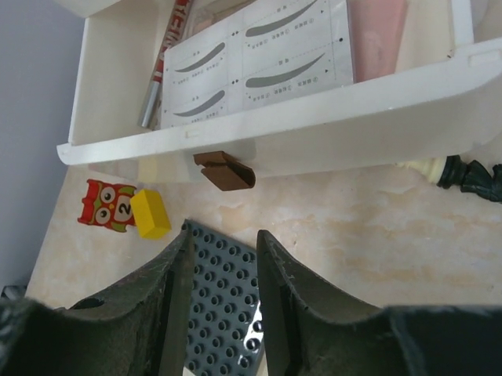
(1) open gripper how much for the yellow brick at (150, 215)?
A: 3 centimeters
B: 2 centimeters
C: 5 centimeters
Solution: A: 3 centimeters
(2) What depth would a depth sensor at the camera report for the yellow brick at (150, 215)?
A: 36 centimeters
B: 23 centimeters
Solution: A: 36 centimeters
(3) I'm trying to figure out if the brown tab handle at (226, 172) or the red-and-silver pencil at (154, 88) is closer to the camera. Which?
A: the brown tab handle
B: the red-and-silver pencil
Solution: A: the brown tab handle
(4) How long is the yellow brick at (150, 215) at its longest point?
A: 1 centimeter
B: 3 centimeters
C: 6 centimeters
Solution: C: 6 centimeters
